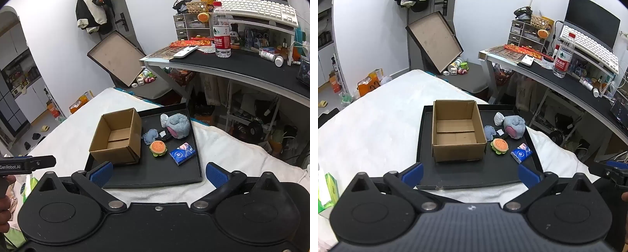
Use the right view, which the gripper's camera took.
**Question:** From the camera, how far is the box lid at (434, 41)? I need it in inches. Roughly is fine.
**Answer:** 32 in.

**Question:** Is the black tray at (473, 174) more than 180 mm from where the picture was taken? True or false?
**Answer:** True.

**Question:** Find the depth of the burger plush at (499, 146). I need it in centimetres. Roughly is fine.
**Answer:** 47 cm.

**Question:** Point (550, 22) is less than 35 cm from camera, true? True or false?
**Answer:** False.

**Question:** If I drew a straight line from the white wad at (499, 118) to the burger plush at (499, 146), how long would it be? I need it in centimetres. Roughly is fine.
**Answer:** 13 cm.

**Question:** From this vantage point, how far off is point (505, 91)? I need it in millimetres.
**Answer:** 1080 mm.

